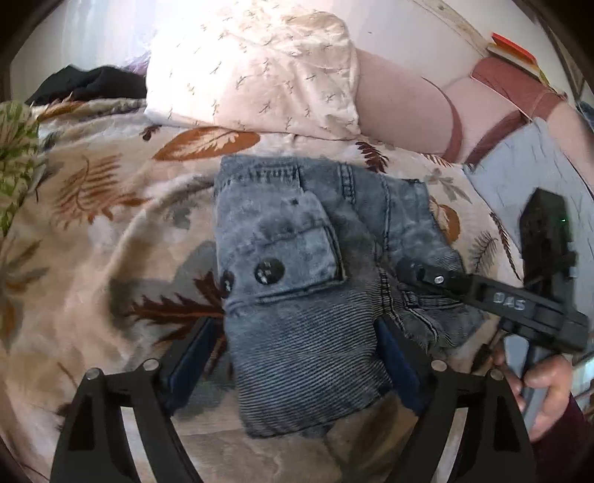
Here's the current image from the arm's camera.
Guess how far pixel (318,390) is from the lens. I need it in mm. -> 84 millimetres.
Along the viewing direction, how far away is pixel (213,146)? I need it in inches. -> 11.0 inches.
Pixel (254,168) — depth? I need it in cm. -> 17.1 centimetres.
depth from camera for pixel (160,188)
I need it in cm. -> 20.3 centimetres.
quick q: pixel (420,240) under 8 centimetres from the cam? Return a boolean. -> False
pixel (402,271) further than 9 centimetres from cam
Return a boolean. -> True
